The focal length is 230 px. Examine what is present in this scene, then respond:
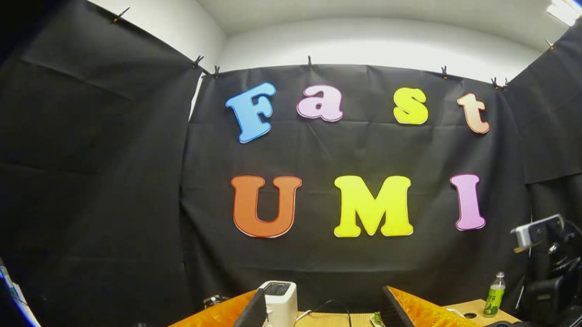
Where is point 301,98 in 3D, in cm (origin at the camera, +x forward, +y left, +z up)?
(111.0, -4.4, 37.0)

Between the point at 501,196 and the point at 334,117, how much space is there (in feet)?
3.044

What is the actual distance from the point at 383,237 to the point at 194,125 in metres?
1.074

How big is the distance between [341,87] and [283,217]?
0.778 metres

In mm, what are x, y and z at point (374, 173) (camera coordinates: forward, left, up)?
(935, -355, -43)

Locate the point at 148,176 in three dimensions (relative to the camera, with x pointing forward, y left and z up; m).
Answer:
(0.827, 0.602, -0.036)

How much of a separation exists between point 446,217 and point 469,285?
0.383 meters

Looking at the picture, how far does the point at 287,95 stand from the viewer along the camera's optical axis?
1.130m

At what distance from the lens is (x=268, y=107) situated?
1.109m

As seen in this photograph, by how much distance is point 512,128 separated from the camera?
80.2 centimetres

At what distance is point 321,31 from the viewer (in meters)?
1.770

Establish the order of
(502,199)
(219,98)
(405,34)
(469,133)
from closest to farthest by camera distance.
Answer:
(502,199), (469,133), (219,98), (405,34)

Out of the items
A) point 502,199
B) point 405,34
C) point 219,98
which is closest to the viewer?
point 502,199

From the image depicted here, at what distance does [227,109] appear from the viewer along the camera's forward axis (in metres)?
1.147

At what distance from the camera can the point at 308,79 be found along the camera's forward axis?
1.146m

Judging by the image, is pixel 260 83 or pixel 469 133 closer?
pixel 469 133

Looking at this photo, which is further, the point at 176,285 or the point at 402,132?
the point at 402,132

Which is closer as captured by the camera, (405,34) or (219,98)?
(219,98)

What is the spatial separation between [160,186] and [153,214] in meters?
0.141

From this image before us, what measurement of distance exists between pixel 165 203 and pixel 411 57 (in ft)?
5.872

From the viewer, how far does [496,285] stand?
0.402 metres

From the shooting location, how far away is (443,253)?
73.0 centimetres

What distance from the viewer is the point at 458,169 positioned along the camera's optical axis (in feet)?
2.772
